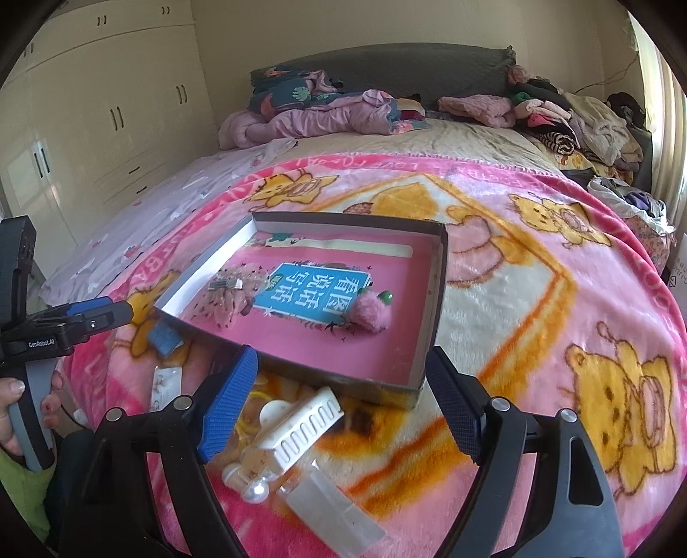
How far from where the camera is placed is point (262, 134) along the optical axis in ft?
4.26

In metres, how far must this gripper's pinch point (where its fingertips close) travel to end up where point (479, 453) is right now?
0.08

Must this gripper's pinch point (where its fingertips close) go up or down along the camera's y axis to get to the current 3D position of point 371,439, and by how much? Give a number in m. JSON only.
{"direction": "down", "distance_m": 0.083}

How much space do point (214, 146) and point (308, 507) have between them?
319.5cm

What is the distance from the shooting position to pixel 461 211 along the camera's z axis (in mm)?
406

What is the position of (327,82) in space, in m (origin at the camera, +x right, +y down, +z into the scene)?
(-0.081, -1.201, 1.254)

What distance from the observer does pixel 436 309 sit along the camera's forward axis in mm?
221

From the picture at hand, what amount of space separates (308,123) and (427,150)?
757 millimetres

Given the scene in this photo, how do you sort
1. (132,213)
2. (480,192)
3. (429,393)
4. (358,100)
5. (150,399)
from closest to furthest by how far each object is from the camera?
(429,393), (150,399), (480,192), (132,213), (358,100)

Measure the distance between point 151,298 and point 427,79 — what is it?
6.650 feet

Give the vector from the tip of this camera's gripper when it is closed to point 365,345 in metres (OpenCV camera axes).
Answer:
(0.021, 0.021, 0.107)

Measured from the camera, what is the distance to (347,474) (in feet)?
0.51

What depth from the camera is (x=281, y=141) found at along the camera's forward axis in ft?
3.58

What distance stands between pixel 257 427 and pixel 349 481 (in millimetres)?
83

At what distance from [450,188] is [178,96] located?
9.144ft

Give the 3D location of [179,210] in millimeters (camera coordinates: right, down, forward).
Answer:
(-460, -203, 629)

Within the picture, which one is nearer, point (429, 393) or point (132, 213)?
point (429, 393)

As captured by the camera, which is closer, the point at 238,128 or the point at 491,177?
the point at 491,177

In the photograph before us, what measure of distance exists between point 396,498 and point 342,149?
1017mm

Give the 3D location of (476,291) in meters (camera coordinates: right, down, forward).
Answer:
(0.150, 0.011, 0.265)

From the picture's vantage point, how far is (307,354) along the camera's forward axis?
0.774ft

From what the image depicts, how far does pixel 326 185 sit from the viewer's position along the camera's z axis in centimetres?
56.1

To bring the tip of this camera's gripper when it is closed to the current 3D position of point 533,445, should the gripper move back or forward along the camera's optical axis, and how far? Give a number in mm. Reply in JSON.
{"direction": "back", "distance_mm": 75}

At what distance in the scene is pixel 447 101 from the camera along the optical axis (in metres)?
1.27

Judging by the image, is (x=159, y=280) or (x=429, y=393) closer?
(x=429, y=393)

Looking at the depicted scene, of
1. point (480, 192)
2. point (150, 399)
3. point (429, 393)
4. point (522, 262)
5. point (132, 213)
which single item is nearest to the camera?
point (429, 393)

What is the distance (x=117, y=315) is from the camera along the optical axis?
14.6 centimetres
